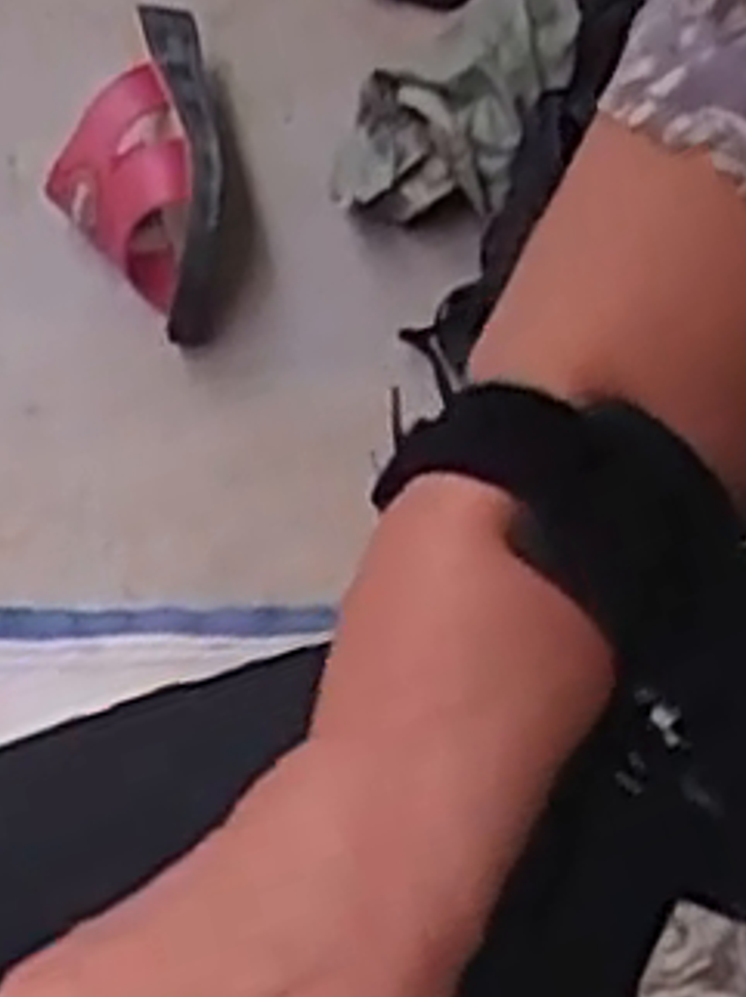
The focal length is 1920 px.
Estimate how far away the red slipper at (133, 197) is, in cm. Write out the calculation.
Opposite edges: (173, 7), (173, 343)
Physical size across the line of sight ~ 18.7 cm
Apparent size = 343 - 7 = 336 px
Depth = focal length * physical size / apparent size = 1920 * 18.7 / 336 = 106.9 cm
